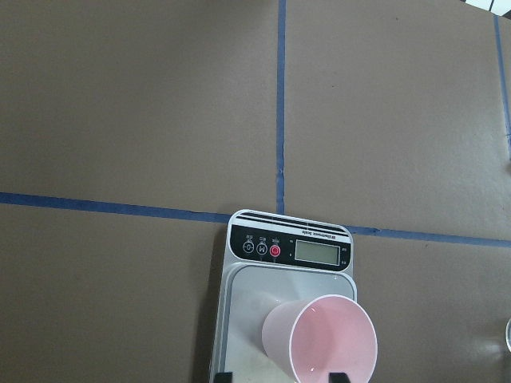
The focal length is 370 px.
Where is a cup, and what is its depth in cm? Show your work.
Position in the image: (318, 337)
Opposite edges: (262, 338), (376, 338)
Apparent size = 376 - 262 = 114 px
Physical size ~ 9.9 cm
Depth = focal length * physical size / apparent size = 370 * 9.9 / 114 = 32.1 cm
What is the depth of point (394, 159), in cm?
49.3
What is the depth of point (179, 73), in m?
0.411
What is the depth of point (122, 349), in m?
0.336
